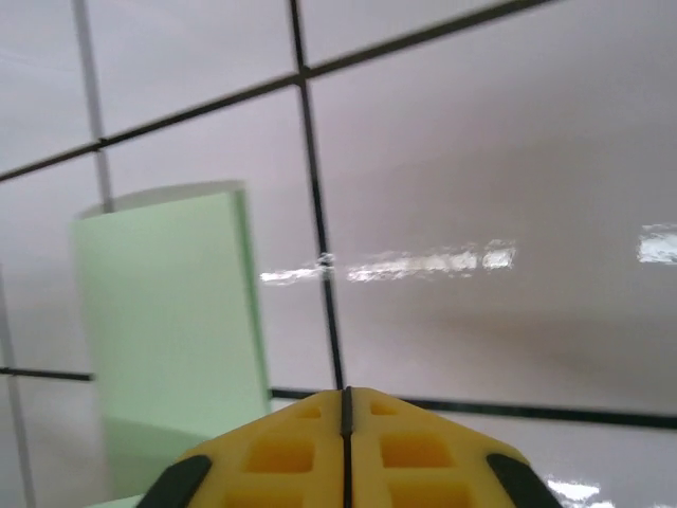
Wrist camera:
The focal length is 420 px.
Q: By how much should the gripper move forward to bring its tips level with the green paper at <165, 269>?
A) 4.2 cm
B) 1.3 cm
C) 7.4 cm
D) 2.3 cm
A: C)
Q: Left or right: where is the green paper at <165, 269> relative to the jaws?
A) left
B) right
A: A)
